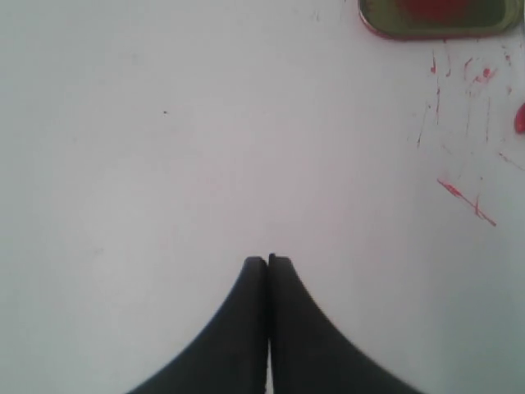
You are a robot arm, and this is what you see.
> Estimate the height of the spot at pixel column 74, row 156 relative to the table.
About 0mm
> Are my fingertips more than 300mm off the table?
No
